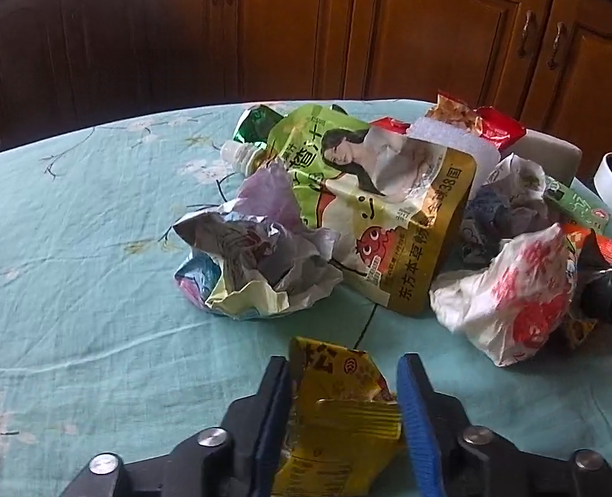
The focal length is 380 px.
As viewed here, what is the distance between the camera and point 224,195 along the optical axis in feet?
0.898

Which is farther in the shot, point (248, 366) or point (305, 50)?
point (305, 50)

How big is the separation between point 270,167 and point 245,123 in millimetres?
122

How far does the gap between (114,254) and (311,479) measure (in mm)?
185

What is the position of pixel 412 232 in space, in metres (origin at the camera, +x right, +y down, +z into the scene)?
(0.051, -0.008, 0.178)

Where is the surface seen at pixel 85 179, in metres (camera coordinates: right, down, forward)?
(-0.198, -0.064, 0.296)

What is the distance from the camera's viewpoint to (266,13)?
0.940 metres

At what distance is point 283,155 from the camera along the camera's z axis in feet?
0.764

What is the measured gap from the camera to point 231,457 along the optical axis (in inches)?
2.88

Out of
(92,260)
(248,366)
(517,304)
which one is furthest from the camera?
(92,260)

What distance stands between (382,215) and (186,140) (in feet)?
0.763

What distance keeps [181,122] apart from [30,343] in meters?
0.272

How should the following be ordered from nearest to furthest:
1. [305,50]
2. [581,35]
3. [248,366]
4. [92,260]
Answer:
[248,366], [92,260], [581,35], [305,50]

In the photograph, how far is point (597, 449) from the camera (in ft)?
0.414

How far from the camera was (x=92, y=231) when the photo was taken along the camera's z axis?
244 mm

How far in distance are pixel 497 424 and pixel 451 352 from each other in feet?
0.145

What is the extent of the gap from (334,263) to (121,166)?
0.222 meters

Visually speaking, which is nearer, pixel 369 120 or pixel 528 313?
pixel 528 313

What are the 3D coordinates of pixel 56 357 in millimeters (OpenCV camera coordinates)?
(-137, 56, 169)

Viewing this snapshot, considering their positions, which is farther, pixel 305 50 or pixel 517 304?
pixel 305 50

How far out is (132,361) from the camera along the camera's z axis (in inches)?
6.72

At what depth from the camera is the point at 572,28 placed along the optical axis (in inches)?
21.35

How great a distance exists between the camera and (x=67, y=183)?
0.961 feet
